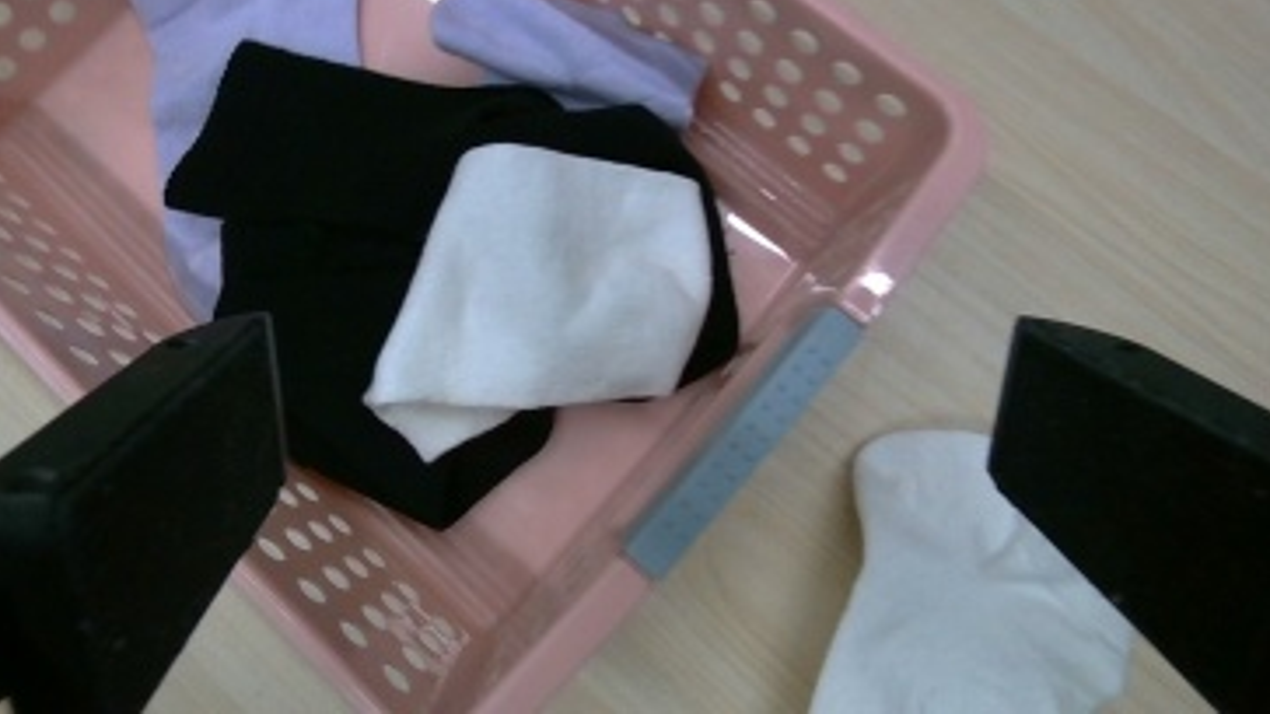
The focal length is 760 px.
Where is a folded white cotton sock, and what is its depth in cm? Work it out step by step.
Pixel: (547, 295)
Edge pixels: (416, 263), (682, 369)
Size in the image = √((682 - 416)² + (369 - 263)²) = 286 px
Actual size ≈ 8.8 cm
Distance from the camera = focal length × actual size / size in the image = 760 × 8.8 / 286 = 23.4 cm
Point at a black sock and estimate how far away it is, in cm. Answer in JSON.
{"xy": [337, 173], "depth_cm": 25.8}
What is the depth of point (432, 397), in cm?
22.2
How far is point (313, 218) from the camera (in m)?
0.249
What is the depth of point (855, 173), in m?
0.244
